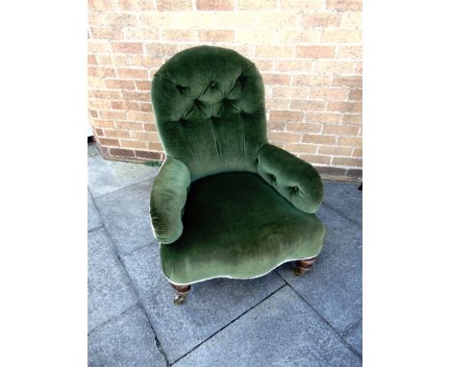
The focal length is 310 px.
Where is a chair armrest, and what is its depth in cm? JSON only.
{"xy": [169, 200], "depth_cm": 107.1}
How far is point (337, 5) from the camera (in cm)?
145.3
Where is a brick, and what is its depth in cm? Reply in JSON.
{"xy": [341, 36], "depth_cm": 152.0}
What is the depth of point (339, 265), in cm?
142.5
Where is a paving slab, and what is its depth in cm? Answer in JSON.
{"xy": [198, 303], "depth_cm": 127.7}
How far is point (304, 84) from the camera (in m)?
1.688
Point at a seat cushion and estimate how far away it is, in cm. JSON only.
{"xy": [237, 232], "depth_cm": 110.6}
